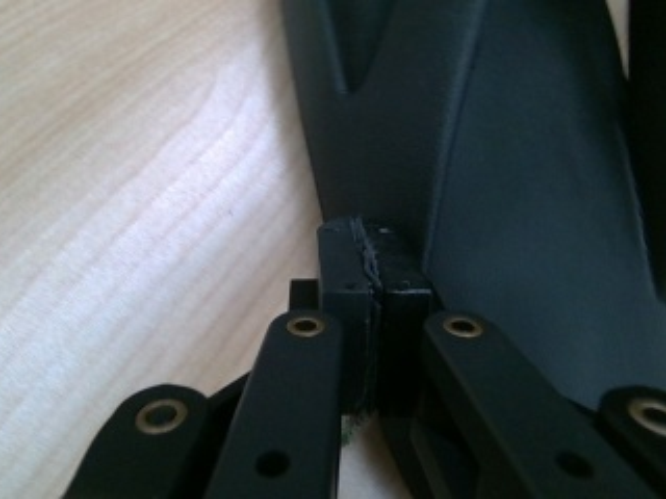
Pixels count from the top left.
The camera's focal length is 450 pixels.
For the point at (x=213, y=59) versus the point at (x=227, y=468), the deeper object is the point at (x=213, y=59).
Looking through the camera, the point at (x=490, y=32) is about 16 centimetres away.
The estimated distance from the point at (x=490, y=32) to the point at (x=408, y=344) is 13 centimetres.
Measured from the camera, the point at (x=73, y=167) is 12 centimetres away.
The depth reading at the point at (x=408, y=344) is 8 centimetres.
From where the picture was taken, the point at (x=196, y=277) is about 12 centimetres away.
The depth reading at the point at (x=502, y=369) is 7 centimetres.
